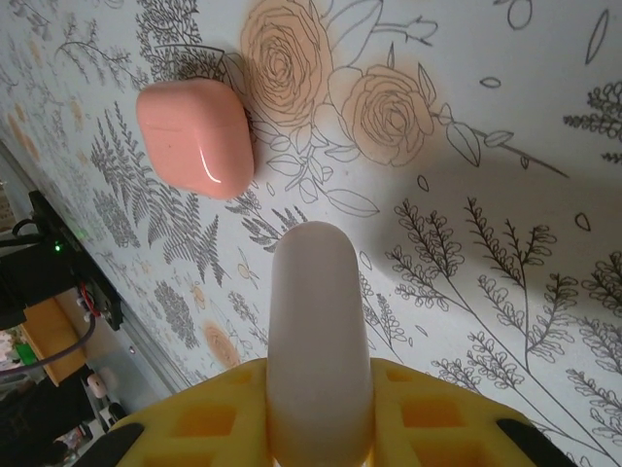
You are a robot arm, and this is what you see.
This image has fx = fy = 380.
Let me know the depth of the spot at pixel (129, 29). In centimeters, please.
Roughly 17.3 centimeters
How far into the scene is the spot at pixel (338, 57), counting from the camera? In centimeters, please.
Roughly 10.5 centimeters
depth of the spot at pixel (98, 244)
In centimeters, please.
Roughly 36.8 centimeters
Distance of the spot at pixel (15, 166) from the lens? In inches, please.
Roughly 19.8 inches
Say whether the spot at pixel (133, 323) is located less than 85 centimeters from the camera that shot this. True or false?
True
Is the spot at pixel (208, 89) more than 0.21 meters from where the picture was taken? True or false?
False
